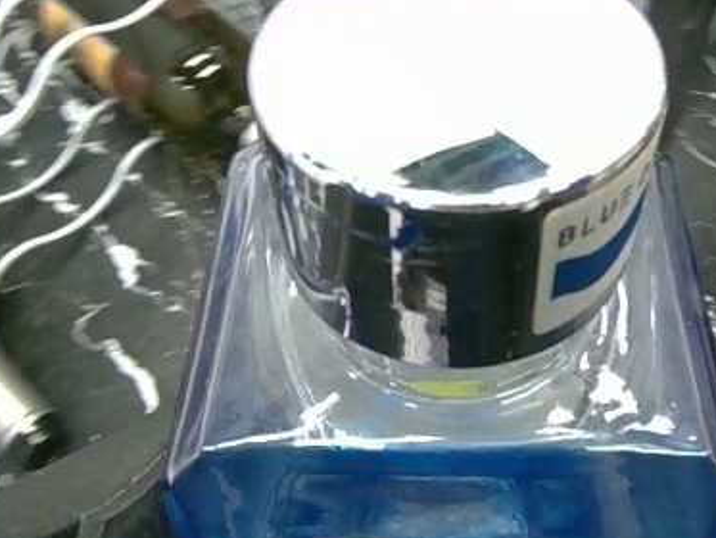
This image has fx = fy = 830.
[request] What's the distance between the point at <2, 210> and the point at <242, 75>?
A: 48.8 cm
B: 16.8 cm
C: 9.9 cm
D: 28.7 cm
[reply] B
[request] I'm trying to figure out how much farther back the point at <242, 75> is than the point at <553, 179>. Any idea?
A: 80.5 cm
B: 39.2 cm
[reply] B
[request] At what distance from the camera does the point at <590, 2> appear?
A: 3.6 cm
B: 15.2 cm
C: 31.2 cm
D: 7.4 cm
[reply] D
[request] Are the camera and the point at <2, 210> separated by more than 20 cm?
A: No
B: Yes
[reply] B
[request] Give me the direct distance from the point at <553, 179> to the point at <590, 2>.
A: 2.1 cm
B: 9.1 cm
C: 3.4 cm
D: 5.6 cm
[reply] A
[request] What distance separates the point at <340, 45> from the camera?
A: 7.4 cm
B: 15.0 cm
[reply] A
